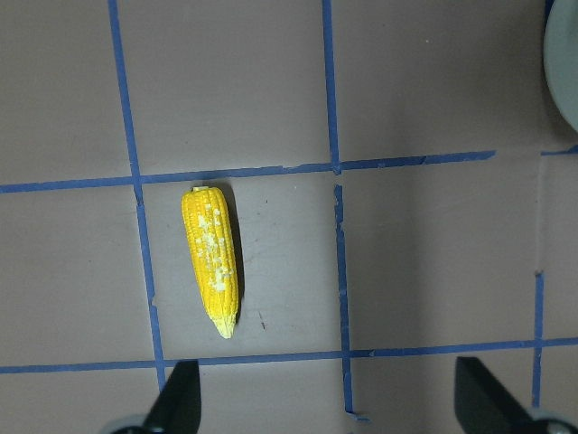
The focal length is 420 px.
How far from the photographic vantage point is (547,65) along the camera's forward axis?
44.4 centimetres

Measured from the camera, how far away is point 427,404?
548 millimetres

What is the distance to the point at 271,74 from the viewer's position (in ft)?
1.539

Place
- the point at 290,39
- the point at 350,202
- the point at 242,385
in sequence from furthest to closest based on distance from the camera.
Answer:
the point at 242,385, the point at 350,202, the point at 290,39

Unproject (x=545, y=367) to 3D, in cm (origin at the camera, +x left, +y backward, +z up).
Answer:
(-31.6, -53.4, -19.2)

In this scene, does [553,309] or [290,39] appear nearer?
[290,39]

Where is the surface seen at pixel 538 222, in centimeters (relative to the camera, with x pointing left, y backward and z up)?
(-28.5, -49.6, -0.8)

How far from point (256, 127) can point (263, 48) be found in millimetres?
86

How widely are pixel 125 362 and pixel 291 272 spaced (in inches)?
9.74

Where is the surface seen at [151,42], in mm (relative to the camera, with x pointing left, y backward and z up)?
(160, -465, 191)

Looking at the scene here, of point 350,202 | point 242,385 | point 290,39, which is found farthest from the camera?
point 242,385

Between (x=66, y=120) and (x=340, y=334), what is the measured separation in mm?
415

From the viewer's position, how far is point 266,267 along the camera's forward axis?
0.517 metres

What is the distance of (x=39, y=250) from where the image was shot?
51.9 centimetres

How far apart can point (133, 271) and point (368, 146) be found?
0.323 meters

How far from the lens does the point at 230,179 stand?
0.496 metres

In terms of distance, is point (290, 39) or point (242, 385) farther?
point (242, 385)

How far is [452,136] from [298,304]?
0.269 meters

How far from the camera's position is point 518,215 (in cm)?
49.5

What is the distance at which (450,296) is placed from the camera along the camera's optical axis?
0.518 meters

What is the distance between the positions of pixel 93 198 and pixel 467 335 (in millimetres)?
487

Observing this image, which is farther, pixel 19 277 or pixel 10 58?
pixel 19 277

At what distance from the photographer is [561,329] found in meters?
0.523
